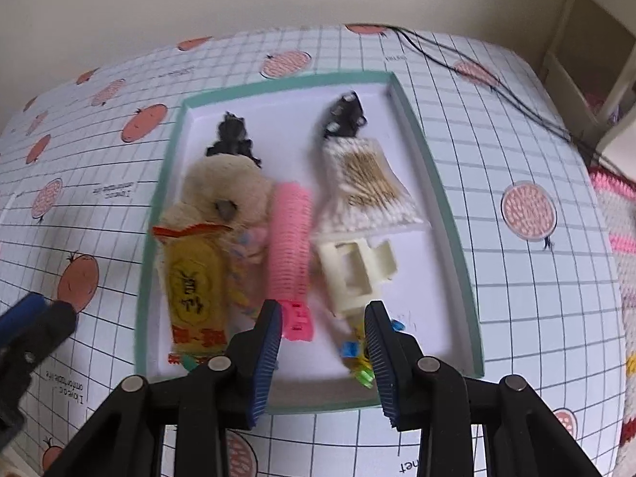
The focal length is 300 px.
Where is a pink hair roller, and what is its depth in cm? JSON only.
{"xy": [289, 242], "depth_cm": 19.3}
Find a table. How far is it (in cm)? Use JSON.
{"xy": [532, 300], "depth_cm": 19.6}
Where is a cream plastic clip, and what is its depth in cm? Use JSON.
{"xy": [356, 271], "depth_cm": 18.8}
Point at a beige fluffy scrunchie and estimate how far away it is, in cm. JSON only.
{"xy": [223, 192], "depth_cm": 20.2}
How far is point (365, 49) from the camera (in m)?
0.35
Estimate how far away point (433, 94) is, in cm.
30.5
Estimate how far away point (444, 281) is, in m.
0.21
